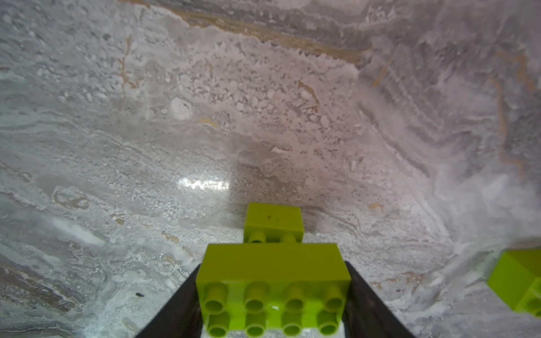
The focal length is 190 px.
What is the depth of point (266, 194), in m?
0.114
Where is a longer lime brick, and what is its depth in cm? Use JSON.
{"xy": [271, 285], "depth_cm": 7.6}
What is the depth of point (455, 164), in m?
0.104
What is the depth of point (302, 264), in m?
0.080
